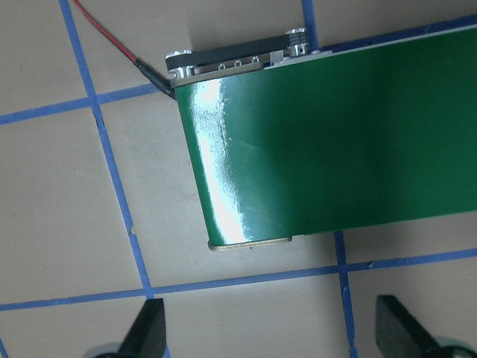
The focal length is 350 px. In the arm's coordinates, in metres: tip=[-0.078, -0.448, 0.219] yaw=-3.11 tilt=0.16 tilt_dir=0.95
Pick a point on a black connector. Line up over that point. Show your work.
Black connector: at (162, 83)
Spot straight below the gripper: (272, 201)
Error right in the picture ≈ -0.115 m
Error up in the picture ≈ 0.108 m
Picture right, in the arm's axes = (cos(yaw), sin(yaw)) = (cos(-3.11), sin(-3.11)) = (-1.000, -0.032)
Picture up, in the arm's axes = (-sin(yaw), cos(yaw)) = (0.032, -1.000)
Move = error right · picture right + error up · picture up = -0.115 · (-1.000, -0.032) + 0.108 · (0.032, -1.000) = (0.118, -0.104) m
Target = tip + move = (-0.078, -0.448) + (0.118, -0.104) = (0.040, -0.552) m
Distance to move = √(0.118² + (-0.104)²) = 0.157 m
Lined up to begin with (within 0.02 m)? 0.157 ≥ 0.02, so no
